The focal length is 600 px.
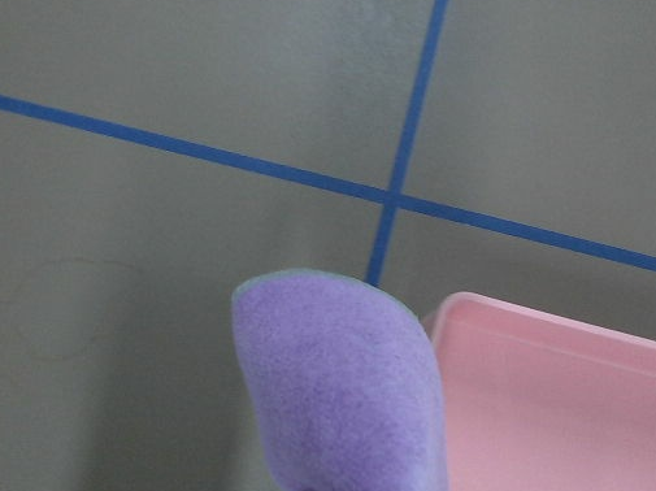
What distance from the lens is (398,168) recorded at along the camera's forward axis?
431 millimetres

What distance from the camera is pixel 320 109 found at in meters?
0.434

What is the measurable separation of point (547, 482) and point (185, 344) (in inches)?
10.24

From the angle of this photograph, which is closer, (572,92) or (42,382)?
(42,382)

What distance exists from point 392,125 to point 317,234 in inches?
3.84

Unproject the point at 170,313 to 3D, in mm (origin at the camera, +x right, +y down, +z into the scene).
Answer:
(-107, 46, 412)

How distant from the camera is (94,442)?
0.400m

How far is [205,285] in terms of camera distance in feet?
1.363

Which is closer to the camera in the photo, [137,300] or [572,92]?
[137,300]

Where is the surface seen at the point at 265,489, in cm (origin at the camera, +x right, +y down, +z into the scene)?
(-4.1, 16.0, 40.0)

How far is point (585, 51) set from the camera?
44.8 centimetres

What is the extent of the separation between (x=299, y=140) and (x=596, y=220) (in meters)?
0.224

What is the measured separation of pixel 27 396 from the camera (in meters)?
0.403

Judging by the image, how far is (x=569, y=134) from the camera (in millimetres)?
439

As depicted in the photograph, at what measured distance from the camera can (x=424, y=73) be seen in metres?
0.441

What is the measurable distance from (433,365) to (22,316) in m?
0.313

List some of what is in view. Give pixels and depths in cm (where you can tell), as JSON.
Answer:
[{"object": "cloth", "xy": [343, 398]}, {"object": "tray", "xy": [578, 425], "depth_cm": 40.9}]
